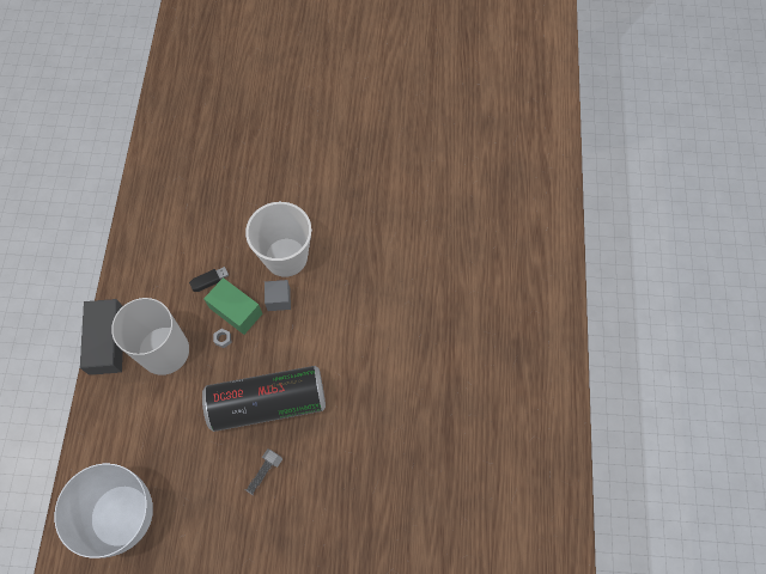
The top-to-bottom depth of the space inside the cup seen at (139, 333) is 90 millimeters.
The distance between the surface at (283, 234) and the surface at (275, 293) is 88 millimeters.
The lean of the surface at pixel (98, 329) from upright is 90 deg.
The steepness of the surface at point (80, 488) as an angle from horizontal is 80 deg.
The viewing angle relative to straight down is 22 deg.
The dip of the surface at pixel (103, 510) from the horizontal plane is 0 deg.
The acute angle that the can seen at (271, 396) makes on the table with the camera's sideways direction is 11 deg.
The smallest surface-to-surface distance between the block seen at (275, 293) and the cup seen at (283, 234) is 12 millimeters.
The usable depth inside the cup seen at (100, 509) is 67 millimeters.
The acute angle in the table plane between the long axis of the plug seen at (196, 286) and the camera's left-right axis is 27 deg.
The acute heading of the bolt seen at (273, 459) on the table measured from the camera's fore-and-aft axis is 32 deg.
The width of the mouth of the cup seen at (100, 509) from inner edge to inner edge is 92 millimeters.
